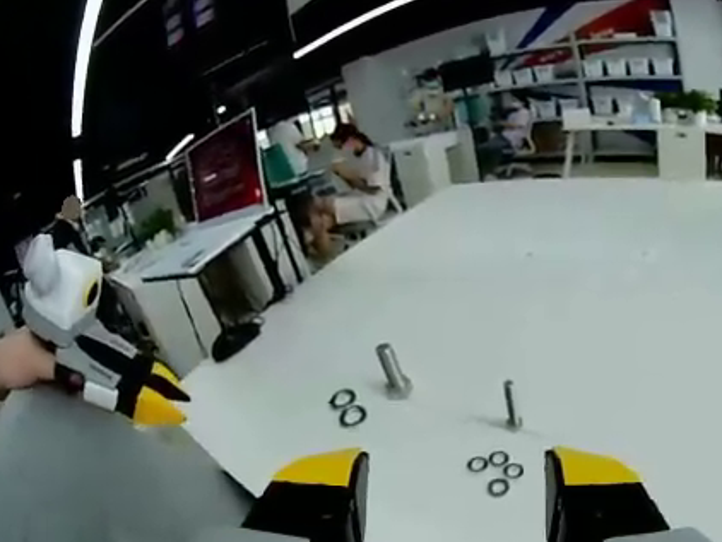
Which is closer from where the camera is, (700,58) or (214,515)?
(214,515)

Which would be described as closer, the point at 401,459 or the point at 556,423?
the point at 556,423

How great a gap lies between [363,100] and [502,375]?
649.6 centimetres

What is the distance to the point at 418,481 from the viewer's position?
290 millimetres

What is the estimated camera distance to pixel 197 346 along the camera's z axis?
209.6 cm

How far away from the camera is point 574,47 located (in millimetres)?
3870

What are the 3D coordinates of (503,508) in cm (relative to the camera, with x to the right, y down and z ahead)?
(10.7, 19.5, 23.1)

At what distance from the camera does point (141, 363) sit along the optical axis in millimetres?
298

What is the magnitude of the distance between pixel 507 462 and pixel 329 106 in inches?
266.35

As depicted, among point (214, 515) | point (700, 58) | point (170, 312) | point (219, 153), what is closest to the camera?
point (214, 515)

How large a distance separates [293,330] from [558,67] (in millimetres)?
5598

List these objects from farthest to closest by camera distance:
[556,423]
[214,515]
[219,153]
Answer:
[219,153], [214,515], [556,423]

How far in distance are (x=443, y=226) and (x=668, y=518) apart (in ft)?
2.706

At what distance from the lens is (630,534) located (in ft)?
0.139

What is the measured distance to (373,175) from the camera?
102.08 inches

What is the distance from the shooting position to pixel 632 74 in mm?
3417

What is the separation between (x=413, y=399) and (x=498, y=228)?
533 mm

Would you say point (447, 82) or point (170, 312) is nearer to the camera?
point (170, 312)

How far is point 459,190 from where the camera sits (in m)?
1.233

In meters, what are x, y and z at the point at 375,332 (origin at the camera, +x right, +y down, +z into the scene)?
(0.022, 0.095, 0.553)

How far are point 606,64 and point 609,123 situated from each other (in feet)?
8.583

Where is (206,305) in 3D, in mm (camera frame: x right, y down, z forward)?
(-990, 196, 2136)

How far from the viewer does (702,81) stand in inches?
104.11
